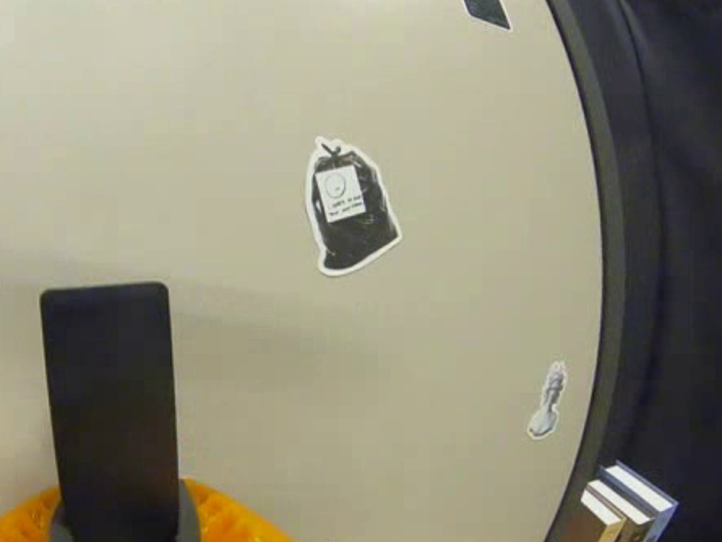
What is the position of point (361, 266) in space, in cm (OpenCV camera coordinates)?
(0.0, -0.1, 15.9)

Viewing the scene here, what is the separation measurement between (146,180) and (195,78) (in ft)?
0.123

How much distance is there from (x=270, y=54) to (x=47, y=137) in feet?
0.238

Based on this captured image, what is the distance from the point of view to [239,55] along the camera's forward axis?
0.140 m

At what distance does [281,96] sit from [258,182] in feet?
0.101

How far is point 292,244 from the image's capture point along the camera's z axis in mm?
148

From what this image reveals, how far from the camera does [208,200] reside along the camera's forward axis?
136 mm

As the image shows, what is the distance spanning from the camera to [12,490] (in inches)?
4.26

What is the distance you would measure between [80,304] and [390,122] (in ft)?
0.375

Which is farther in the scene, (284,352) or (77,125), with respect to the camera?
(284,352)

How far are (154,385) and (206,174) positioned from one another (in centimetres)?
6.7

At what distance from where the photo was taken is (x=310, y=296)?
151mm

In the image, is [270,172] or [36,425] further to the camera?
[270,172]

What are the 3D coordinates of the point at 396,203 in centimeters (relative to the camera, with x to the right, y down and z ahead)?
(1.2, -2.3, 16.4)

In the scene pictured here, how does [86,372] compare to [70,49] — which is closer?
[86,372]

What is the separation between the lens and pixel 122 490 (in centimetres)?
9.9

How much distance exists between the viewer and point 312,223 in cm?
15.1

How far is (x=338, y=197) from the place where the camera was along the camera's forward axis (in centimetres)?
15.4

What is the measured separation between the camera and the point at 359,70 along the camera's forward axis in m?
0.159

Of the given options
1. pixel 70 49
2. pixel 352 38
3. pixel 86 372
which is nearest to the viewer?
pixel 86 372

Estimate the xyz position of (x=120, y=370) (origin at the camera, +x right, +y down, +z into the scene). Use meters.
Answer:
(-0.049, 0.025, 0.099)

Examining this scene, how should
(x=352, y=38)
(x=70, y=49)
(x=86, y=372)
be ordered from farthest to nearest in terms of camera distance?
(x=352, y=38) → (x=70, y=49) → (x=86, y=372)
